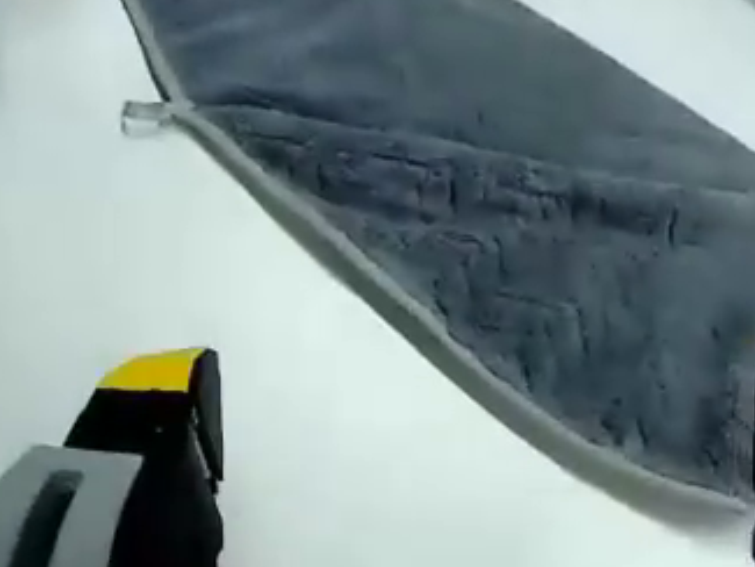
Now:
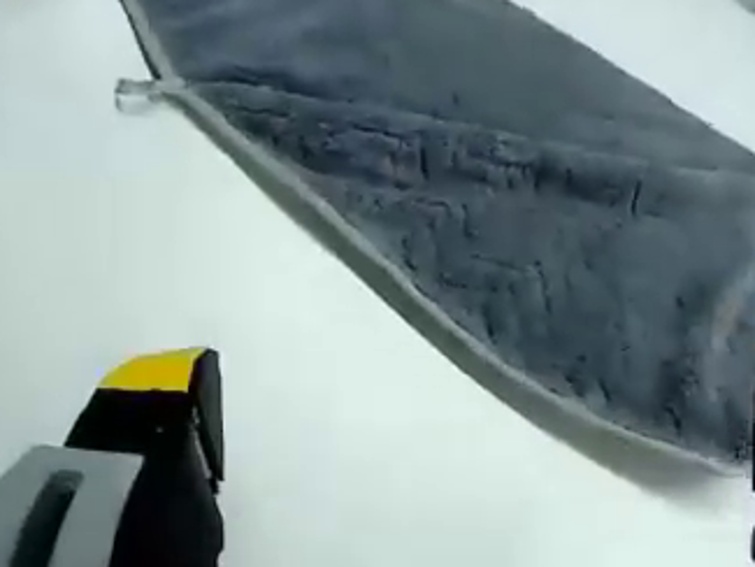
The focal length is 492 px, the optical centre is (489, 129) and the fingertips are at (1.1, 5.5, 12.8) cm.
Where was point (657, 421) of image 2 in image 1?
[695, 464]
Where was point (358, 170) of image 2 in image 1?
[380, 202]
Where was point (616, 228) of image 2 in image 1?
[653, 258]
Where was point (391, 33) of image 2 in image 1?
[404, 43]
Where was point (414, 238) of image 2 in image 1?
[446, 279]
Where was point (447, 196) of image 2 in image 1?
[476, 229]
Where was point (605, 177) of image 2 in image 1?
[638, 205]
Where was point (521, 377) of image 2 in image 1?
[557, 425]
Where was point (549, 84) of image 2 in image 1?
[570, 97]
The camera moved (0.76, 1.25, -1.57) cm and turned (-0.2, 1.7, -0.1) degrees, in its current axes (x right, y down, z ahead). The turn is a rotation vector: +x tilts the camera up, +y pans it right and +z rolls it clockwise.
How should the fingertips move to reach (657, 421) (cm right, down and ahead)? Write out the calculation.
In image 1: (695, 464)
Lens distortion: too large to triangulate
Estimated depth ≈ 17.3 cm
Right of the camera ≈ 7.1 cm
Down from the camera ≈ 12.4 cm
From the fingertips = (right, down, depth) - fingertips = (7.1, 12.4, 17.3) - (1.1, 5.5, 12.8) = (6.0, 6.9, 4.5) cm
Between the fingers? no
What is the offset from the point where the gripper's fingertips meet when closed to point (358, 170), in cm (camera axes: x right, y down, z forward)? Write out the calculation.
In image 1: (380, 202)
Lens distortion: small
Corrected for the turn = (380, 202) rotated by (0.2, -1.7, 0.1) degrees = (365, 201)
Shift in y = 201 - 170 = 31 px
Pixels from centre = 201 - 129 = 72 px
Depth = (focal length × move down - pixels from centre × move ahead) / shift = (492 × 1.25 - 72 × (-1.57)) / 31 = (615 - (-113.04)) / 31 = 728.04 / 31 = 23.5 cm
Right of the camera = (x - centre x) × depth / focal length = (358 - 489) × 23.5 / 492 = -6.3 cm
Down from the camera = (y - centre y) × depth / focal length = (170 - 129) × 23.5 / 492 = 2.0 cm
From the fingertips = (right, down, depth) - fingertips = (-6.3, 2.0, 23.5) - (1.1, 5.5, 12.8) = (-7.4, -3.5, 10.7) cm
Between the fingers? no
